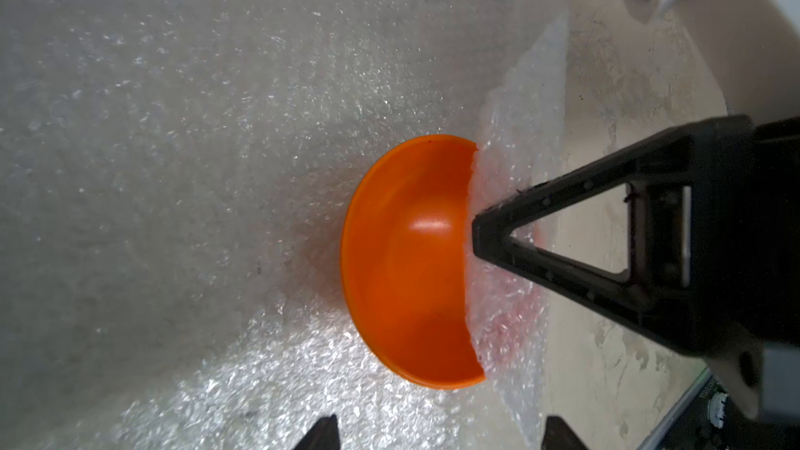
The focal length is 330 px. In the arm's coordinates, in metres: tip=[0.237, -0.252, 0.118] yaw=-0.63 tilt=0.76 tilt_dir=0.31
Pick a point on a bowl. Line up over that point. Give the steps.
Bowl: pixel (407, 266)
Where the gripper would land: (389, 362)
Offset right in the image ≈ 0.022 m
Offset up in the image ≈ 0.037 m
Image right, in the arm's axes = (cos(yaw), sin(yaw)) = (cos(-0.63), sin(-0.63)) = (0.808, -0.589)
Image up, in the arm's axes = (-sin(yaw), cos(yaw)) = (0.589, 0.808)
Move = offset right * image right + offset up * image up = 0.022 * (0.808, -0.589) + 0.037 * (0.589, 0.808) = (0.040, 0.017) m
Goal = tip + move = (0.237, -0.252) + (0.040, 0.017) = (0.277, -0.235) m
Distance to move = sqrt(0.040^2 + 0.017^2) = 0.043 m
Lined up before the move (within 0.02 m)? 0.043 >= 0.02, so no
